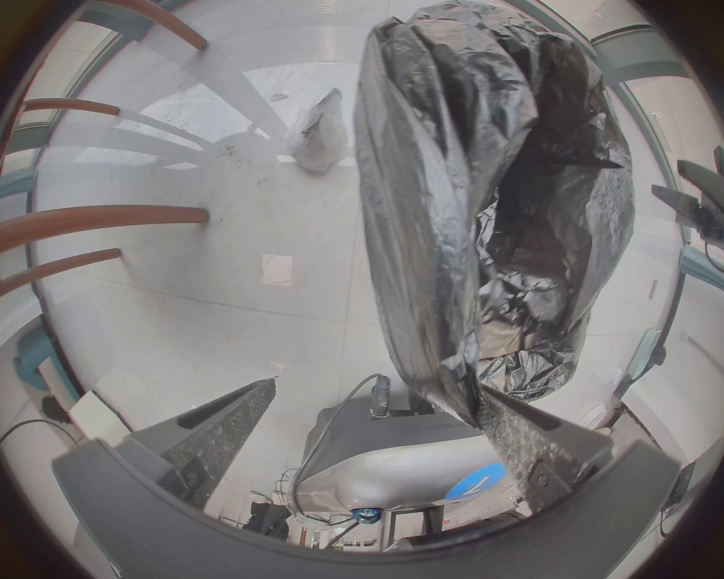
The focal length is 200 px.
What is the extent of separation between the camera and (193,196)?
0.283 m

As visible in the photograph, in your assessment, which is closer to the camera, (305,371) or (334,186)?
(334,186)

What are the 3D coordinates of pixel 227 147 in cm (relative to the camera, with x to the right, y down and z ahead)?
(-24.0, -25.4, 25.7)

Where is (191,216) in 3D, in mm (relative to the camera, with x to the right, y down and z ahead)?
(-292, -125, 258)

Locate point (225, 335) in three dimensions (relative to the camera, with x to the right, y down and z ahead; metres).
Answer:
(-0.316, 0.106, 0.390)

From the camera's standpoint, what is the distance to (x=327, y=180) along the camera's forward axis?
0.289 m

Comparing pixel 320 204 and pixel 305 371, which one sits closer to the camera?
pixel 320 204

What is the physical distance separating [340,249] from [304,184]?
0.125 m

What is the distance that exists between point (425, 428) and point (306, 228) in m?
0.362

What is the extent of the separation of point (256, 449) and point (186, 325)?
0.563m

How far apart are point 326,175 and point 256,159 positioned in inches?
5.10

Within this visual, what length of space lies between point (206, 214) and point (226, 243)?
0.072 metres

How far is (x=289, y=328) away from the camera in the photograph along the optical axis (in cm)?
38.2

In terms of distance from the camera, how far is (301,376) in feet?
1.404

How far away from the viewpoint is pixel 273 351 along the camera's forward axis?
403 mm

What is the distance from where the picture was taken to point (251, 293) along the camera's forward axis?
1.167 feet

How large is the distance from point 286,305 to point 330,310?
0.281 feet

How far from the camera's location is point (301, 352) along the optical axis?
15.87 inches

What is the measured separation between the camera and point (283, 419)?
1.603ft

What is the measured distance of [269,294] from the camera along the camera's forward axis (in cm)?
35.7
